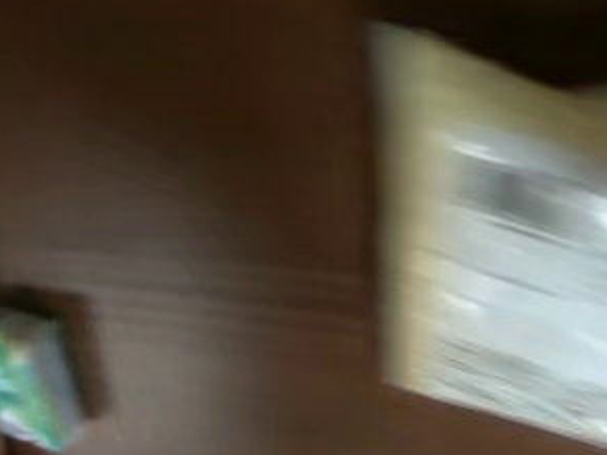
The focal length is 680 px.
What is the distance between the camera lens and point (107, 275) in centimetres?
33.1

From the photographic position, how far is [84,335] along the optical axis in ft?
1.17

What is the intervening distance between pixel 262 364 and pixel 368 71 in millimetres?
143

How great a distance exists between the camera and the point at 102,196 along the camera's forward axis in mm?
312

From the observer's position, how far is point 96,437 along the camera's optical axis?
0.39 metres

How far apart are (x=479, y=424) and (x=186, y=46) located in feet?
0.61

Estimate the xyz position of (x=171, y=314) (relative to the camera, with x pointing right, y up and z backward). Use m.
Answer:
(-0.063, -0.042, -0.321)

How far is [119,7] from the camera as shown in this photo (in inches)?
10.52

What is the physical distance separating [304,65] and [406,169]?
0.168ft

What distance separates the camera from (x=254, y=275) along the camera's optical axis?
0.949 ft

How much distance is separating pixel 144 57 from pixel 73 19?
3.6cm

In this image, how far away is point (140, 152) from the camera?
0.29m

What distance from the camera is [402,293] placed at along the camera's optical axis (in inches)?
10.12

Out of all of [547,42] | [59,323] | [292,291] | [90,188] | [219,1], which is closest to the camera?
[547,42]

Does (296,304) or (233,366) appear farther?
(233,366)

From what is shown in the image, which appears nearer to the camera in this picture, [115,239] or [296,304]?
[296,304]

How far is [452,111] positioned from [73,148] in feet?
0.60

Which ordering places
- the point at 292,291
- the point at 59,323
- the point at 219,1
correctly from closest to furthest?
the point at 219,1
the point at 292,291
the point at 59,323

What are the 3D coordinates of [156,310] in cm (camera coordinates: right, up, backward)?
(-7.1, -4.0, -32.4)

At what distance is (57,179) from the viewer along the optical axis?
32.1 cm

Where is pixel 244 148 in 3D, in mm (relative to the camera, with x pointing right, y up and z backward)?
(-23, 30, -266)

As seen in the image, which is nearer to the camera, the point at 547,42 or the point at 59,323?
the point at 547,42

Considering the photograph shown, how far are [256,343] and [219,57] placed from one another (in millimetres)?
126
